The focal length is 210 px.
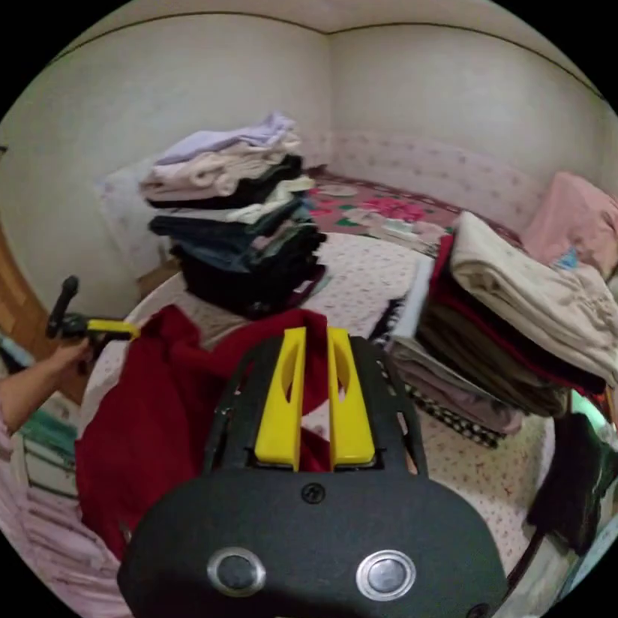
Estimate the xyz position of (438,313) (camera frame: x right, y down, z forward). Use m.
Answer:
(0.155, 0.003, 0.224)

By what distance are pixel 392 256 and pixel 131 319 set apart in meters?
0.948

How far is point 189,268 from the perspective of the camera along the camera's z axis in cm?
53.5

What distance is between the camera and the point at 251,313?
0.500 metres

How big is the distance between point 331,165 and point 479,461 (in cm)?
283.7

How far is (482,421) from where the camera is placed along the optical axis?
26.1 centimetres

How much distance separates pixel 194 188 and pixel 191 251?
8.59 inches

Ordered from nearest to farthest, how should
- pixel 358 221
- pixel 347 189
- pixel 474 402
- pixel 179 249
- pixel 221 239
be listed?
pixel 474 402 < pixel 221 239 < pixel 179 249 < pixel 358 221 < pixel 347 189

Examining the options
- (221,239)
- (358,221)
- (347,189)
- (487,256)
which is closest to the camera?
(487,256)

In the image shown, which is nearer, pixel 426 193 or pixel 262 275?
pixel 262 275

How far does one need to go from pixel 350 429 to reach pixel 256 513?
41 millimetres

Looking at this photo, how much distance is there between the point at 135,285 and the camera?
1460 mm

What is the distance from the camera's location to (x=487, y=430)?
0.873 feet

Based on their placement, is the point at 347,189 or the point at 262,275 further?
the point at 347,189

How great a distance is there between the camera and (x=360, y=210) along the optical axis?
1.321m

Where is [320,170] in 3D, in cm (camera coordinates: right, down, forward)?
(13.4, -165.2, 221.9)

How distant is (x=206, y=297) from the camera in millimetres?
570

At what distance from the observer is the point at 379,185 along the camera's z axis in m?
1.905

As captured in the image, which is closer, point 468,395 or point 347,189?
point 468,395

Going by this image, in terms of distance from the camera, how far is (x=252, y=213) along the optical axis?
0.349 meters

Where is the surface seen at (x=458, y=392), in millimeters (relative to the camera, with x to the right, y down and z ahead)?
(258, 137, 285)

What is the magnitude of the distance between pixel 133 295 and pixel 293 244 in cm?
180.0

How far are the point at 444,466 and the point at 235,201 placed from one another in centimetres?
60.5
